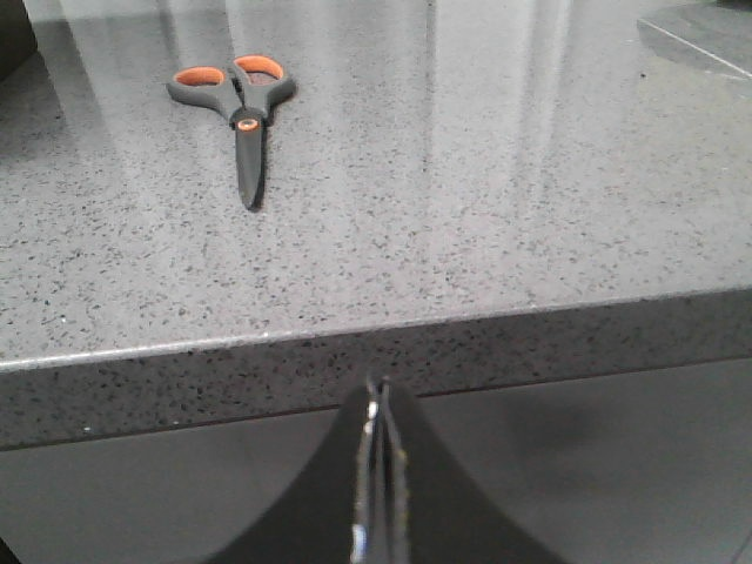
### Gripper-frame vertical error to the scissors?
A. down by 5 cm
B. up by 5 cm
B. up by 5 cm

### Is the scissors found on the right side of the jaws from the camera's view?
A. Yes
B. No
B. No

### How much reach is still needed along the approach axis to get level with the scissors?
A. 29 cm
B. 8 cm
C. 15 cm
A. 29 cm

